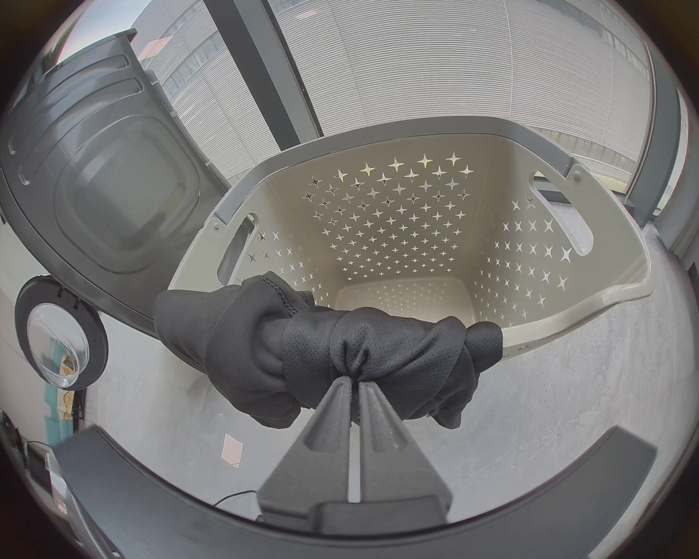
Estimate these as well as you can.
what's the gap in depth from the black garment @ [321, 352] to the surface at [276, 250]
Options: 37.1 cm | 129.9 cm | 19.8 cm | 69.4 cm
19.8 cm
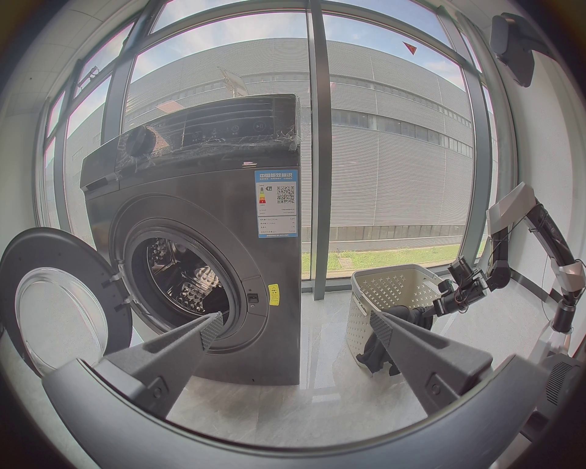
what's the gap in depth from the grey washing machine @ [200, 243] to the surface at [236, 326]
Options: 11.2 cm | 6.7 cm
6.7 cm
